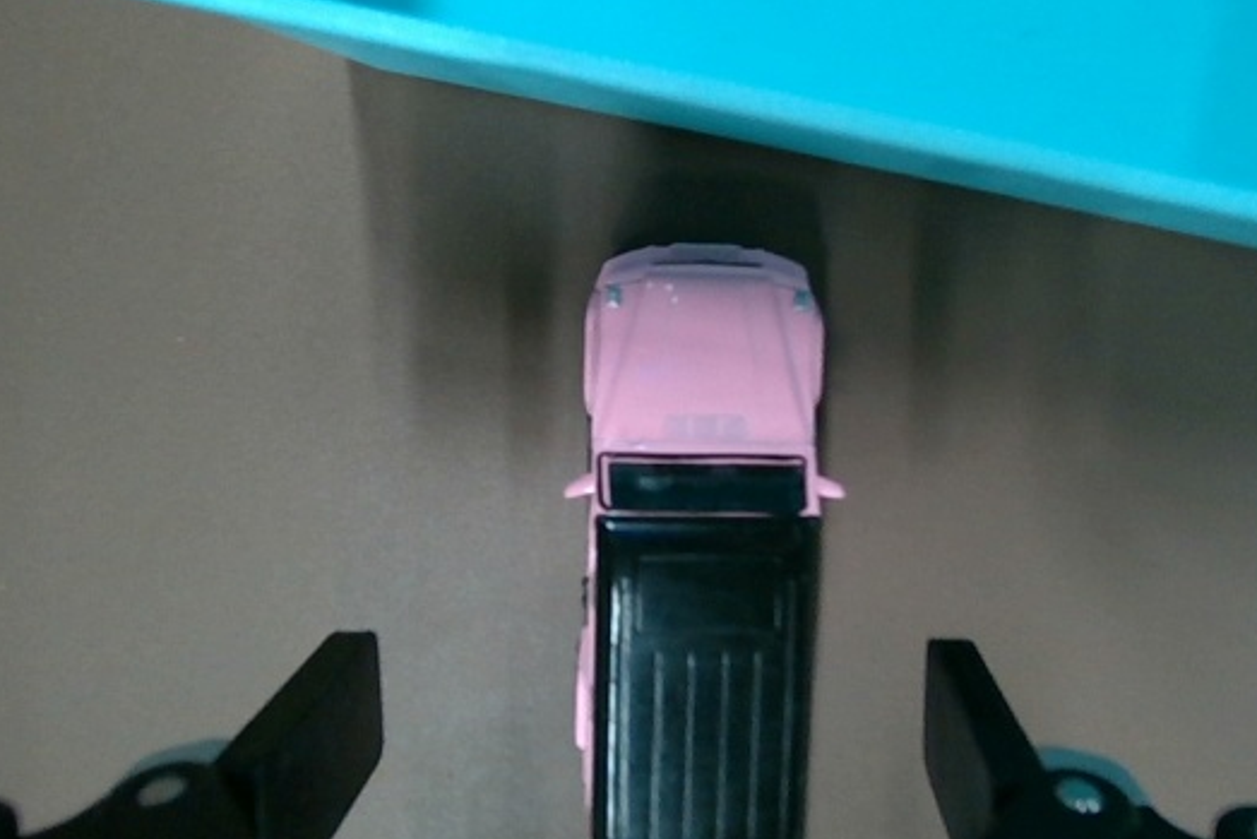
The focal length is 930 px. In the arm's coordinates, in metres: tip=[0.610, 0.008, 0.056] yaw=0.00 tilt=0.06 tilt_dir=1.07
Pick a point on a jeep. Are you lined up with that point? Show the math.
Jeep: pixel (698, 633)
Where the gripper would land: (662, 635)
Gap right in the image ≈ 0.007 m
Gap up in the image ≈ 0.000 m
Image right, in the arm's axes = (cos(yaw), sin(yaw)) = (cos(0.00), sin(0.00)) = (1.000, 0.000)
Image up, in the arm's axes = (-sin(yaw), cos(yaw)) = (0.000, 1.000)
Move = gap right × image right + gap up × image up = 0.007 × (1.000, 0.000) + 0.000 × (0.000, 1.000) = (0.007, 0.000) m
Goal = tip + move = (0.610, 0.008) + (0.007, 0.000) = (0.617, 0.008) m
Distance to move = √(0.007² + 0.000²) = 0.007 m
Lined up (within 0.02 m)? 0.007 < 0.02, so yes
